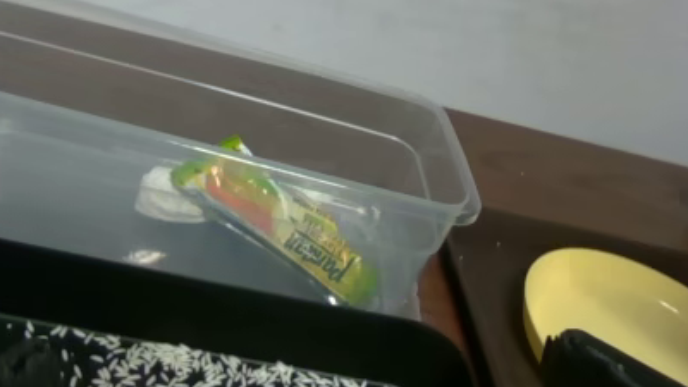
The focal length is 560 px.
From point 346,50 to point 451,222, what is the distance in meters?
0.366

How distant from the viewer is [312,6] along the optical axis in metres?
0.563

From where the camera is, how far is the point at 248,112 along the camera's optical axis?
14.59 inches

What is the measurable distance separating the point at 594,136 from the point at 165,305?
1.905 ft

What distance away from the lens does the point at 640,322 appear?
415 millimetres

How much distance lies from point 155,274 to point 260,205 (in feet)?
0.194

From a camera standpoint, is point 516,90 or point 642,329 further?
point 516,90

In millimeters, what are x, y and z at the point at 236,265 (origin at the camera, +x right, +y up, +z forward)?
(-56, -37, 289)

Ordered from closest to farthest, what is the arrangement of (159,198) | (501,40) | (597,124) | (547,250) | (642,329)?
(159,198) < (642,329) < (547,250) < (501,40) < (597,124)

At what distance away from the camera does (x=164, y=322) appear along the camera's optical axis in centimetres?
27.0

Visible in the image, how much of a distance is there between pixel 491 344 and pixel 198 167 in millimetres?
208

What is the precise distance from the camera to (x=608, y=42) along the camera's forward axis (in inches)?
24.35

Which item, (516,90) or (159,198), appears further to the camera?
(516,90)

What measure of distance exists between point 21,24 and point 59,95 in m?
0.050

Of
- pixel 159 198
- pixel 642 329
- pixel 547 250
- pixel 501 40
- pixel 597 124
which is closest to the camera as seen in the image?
pixel 159 198

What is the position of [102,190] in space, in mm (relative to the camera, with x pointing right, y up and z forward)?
(-116, 2, 259)

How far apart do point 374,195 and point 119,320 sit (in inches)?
5.41

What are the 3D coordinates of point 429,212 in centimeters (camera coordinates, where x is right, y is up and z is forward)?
(3.9, -0.9, 26.6)

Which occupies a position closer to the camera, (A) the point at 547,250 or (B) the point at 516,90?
(A) the point at 547,250

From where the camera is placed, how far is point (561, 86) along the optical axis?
644 millimetres

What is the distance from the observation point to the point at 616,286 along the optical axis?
436 millimetres

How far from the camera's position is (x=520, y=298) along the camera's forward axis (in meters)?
0.398

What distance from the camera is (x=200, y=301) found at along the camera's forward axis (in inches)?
10.54
